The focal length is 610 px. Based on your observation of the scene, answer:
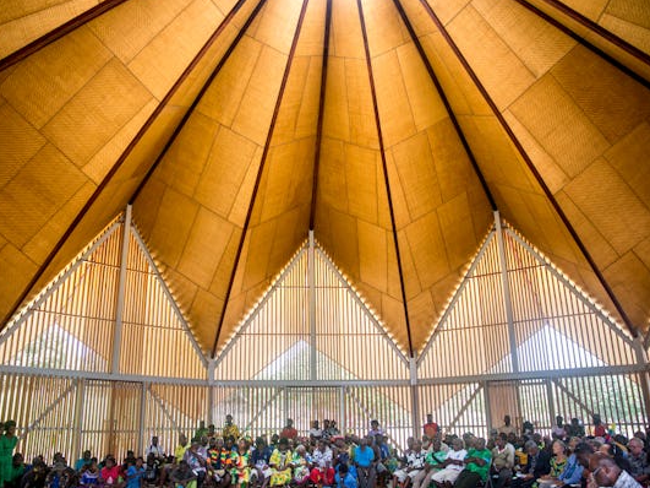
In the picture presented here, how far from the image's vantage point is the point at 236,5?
1326 centimetres

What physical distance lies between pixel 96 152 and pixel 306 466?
9001mm

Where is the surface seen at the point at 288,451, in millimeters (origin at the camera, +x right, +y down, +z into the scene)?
(-897, 5053, 14790)

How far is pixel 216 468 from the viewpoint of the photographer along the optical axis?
14381 millimetres

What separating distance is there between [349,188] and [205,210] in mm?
4544

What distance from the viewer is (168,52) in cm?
1336

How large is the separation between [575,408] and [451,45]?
10.2 meters

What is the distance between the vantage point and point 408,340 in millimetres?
20243

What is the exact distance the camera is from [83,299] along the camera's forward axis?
17015 millimetres

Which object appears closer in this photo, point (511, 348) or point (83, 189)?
point (83, 189)

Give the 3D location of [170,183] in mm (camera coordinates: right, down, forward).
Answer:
(-4496, -1766, 17627)

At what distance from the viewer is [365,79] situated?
52.5 feet

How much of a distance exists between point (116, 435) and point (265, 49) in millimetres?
11231

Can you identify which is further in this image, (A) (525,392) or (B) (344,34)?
(A) (525,392)

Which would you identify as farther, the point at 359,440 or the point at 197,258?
the point at 197,258

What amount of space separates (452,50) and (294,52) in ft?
12.4

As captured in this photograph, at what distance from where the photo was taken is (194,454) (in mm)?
14099

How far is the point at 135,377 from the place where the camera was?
17.7m

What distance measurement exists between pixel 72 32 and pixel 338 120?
7.72 metres

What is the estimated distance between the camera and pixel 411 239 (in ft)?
62.8

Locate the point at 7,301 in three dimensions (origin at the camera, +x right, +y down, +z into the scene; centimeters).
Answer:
(-798, 143, 1504)
